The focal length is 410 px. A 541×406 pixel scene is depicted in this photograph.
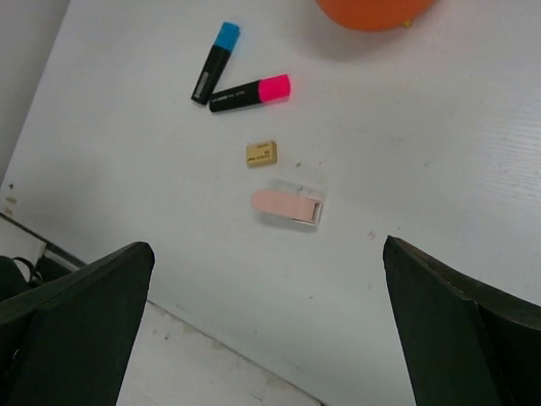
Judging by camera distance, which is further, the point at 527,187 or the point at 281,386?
the point at 281,386

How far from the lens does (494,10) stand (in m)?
0.361

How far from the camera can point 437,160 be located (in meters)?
0.362

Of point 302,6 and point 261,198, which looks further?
point 302,6

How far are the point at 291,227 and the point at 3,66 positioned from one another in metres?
0.583

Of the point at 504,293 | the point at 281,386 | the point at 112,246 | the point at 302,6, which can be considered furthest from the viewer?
the point at 112,246

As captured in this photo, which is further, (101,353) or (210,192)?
(210,192)

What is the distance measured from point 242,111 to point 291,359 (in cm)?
27.6

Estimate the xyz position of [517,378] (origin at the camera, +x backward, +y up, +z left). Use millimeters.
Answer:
(-65, -29, -40)

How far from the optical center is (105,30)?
63.1cm

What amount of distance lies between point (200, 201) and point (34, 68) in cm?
46.3

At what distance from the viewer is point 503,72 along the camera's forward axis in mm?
348

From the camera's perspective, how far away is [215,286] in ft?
1.482

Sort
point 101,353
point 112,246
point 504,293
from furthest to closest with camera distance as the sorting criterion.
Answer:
point 112,246 > point 101,353 > point 504,293

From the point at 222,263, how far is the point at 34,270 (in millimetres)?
330

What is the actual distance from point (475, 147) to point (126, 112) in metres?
0.450

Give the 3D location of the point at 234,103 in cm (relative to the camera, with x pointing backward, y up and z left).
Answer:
(-46.9, 11.5, 4.2)

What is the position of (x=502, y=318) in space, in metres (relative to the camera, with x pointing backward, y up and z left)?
(-0.074, -0.021, -0.043)

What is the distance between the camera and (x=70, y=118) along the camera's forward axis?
0.634 meters

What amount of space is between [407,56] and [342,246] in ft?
0.648

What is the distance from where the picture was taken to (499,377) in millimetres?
70

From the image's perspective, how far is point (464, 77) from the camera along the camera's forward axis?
1.193 ft

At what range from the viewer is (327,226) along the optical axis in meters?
0.401
